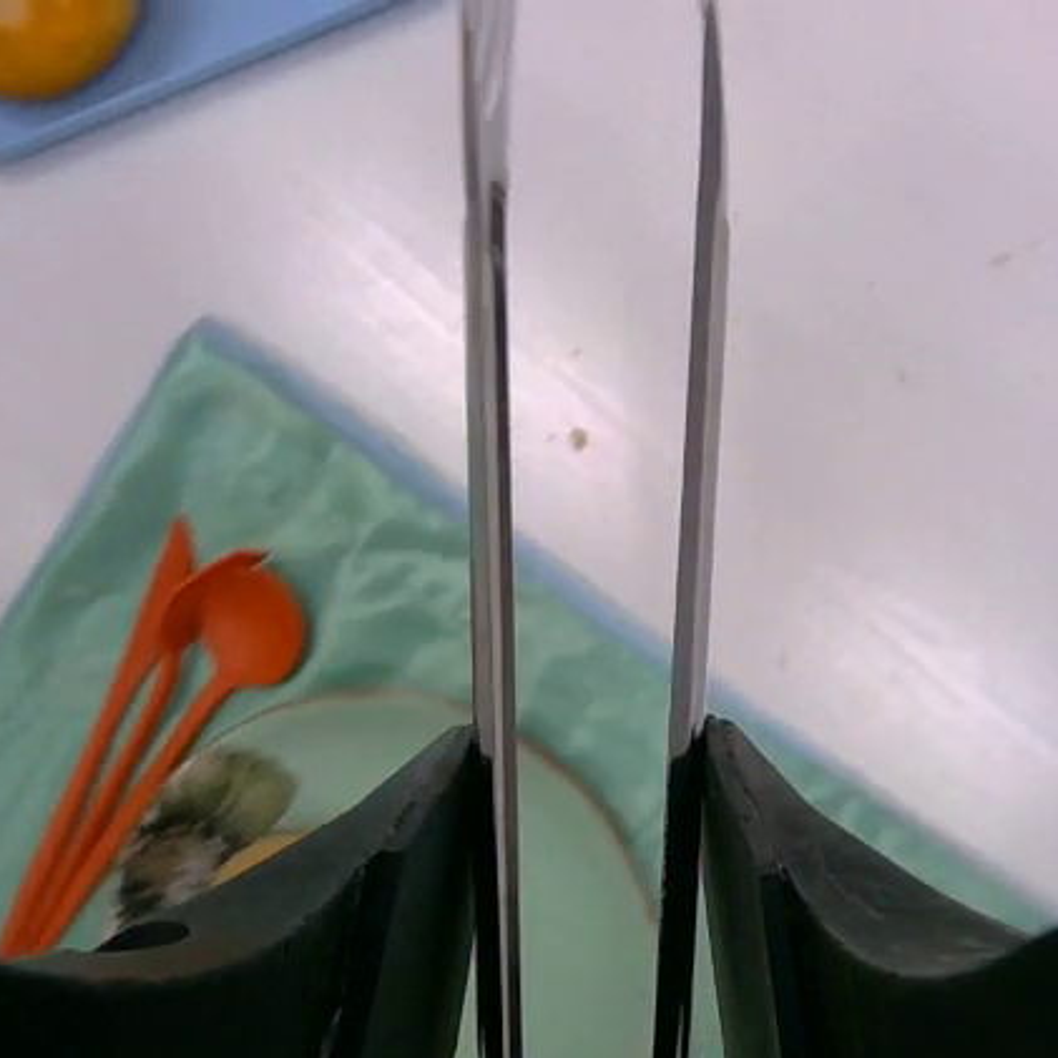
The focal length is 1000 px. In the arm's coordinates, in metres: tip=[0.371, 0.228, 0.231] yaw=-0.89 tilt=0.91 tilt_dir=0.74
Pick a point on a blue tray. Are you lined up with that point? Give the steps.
Blue tray: pixel (189, 38)
Where the gripper would land if lowered straight down: (660, 684)
Error right in the image ≈ -0.161 m
Error up in the image ≈ 0.228 m
Image right, in the arm's axes = (cos(yaw), sin(yaw)) = (cos(-0.89), sin(-0.89)) = (0.629, -0.777)
Image up, in the arm's axes = (-sin(yaw), cos(yaw)) = (0.777, 0.629)
Move = error right × image right + error up × image up = -0.161 × (0.629, -0.777) + 0.228 × (0.777, 0.629) = (0.076, 0.269) m
Goal = tip + move = (0.371, 0.228) + (0.076, 0.269) = (0.447, 0.497) m
Length of the move = √(0.076² + 0.269²) = 0.280 m
Lined up (within 0.02 m)? 0.280 ≥ 0.02, so no
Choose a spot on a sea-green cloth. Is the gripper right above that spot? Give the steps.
Sea-green cloth: pixel (234, 446)
Where the gripper would land if lowered straight down: (660, 684)
Error right in the image ≈ -0.143 m
Error up in the image ≈ 0.084 m
Image right, in the arm's axes = (cos(yaw), sin(yaw)) = (cos(-0.89), sin(-0.89)) = (0.629, -0.777)
Image up, in the arm's axes = (-sin(yaw), cos(yaw)) = (0.777, 0.629)
Move = error right × image right + error up × image up = -0.143 × (0.629, -0.777) + 0.084 × (0.777, 0.629) = (-0.025, 0.164) m
Goal = tip + move = (0.371, 0.228) + (-0.025, 0.164) = (0.346, 0.392) m
Length of the move = √((-0.025)² + 0.164²) = 0.166 m
Lined up (within 0.02 m)? 0.166 ≥ 0.02, so no
